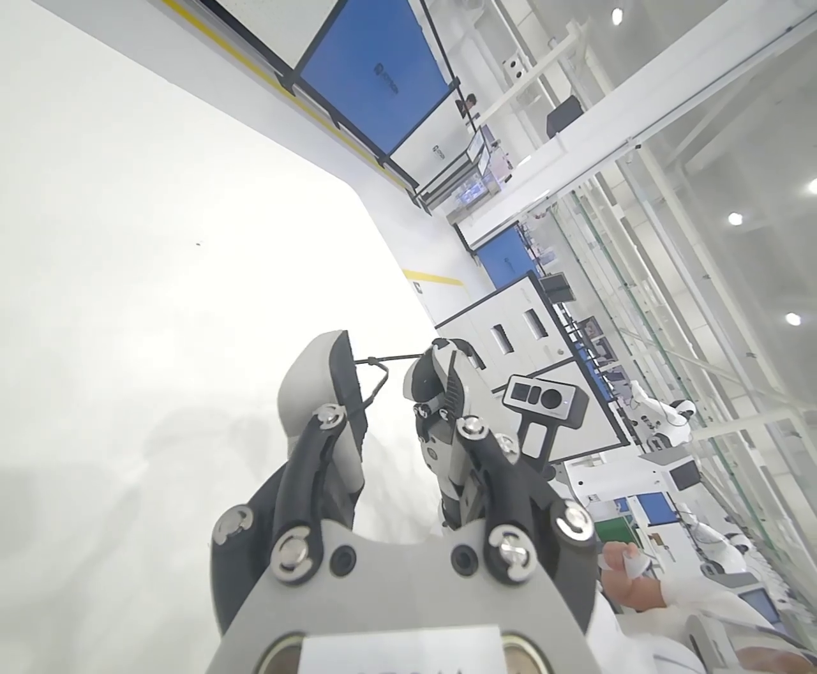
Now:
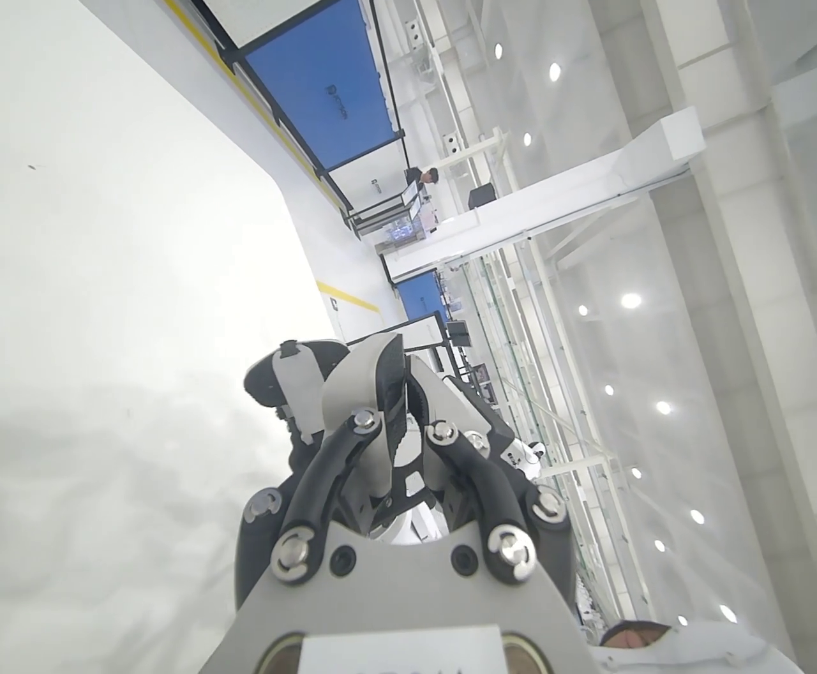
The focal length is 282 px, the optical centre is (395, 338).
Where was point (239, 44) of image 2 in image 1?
[293, 66]
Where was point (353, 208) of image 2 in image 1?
[419, 184]
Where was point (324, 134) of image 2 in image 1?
[376, 116]
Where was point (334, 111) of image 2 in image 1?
[381, 88]
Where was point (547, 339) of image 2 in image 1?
[683, 271]
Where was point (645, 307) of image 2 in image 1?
out of view
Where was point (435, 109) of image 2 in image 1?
[488, 36]
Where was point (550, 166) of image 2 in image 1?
[659, 42]
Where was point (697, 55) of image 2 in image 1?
out of view
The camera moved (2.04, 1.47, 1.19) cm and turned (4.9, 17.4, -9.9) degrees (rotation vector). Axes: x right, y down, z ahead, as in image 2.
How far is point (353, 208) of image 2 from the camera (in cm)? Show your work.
Same point in image 1: (419, 184)
Lens distortion: small
Corrected for the turn = (419, 184) rotated by (-4.9, -17.4, 9.9) degrees = (357, 212)
Shift in x = 357 - 353 = 4 px, too small to triangulate
Depth ≈ 394.0 cm
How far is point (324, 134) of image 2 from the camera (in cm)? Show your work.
Same point in image 1: (376, 116)
Lens distortion: small
Corrected for the turn = (376, 116) rotated by (-4.9, -17.4, 9.9) degrees = (327, 136)
Shift in x = 327 - 324 = 3 px, too small to triangulate
Depth ≈ 262.7 cm
